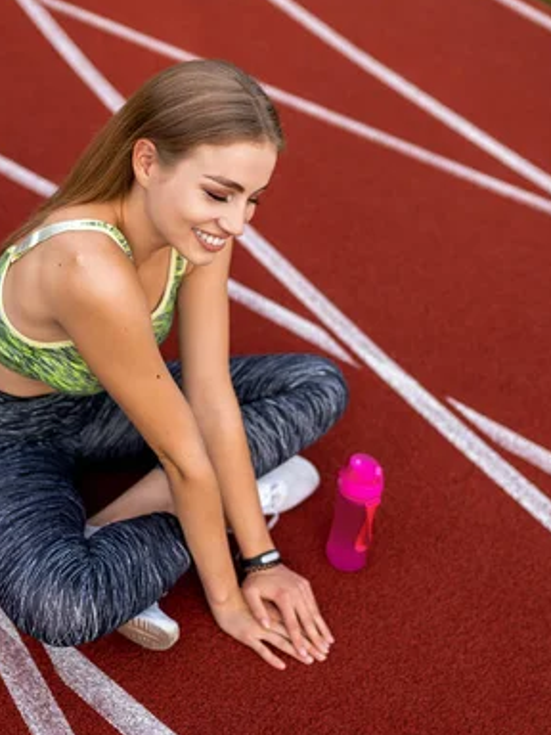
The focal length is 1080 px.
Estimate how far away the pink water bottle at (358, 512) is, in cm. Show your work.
Opposite edges: (365, 453), (345, 571)
Physical size ~ 34.0 cm
Size in pixels = sqrt((365 - 345)**2 + (571 - 453)**2) = 120 px
Distance from the camera = focal length * physical size / size in pixels = 1080 * 34.0 / 120 = 306.0 cm
